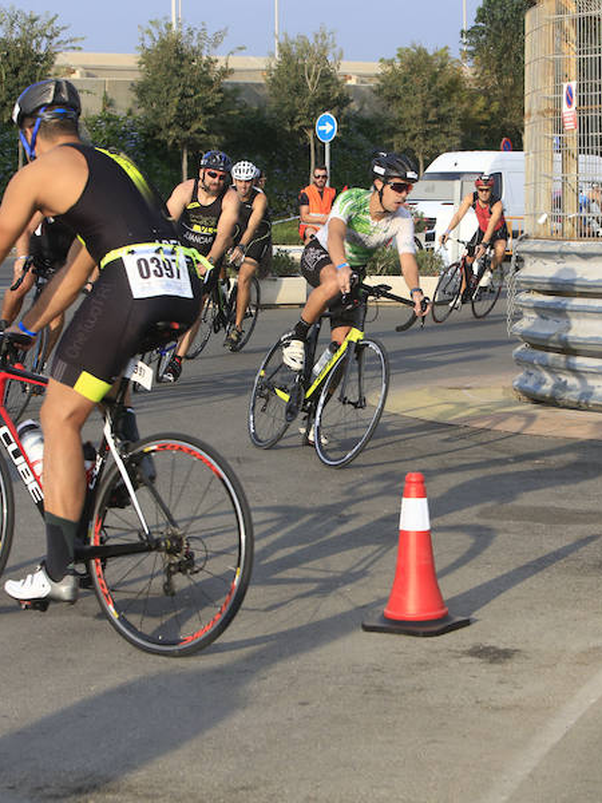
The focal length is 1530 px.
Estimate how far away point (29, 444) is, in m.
5.78
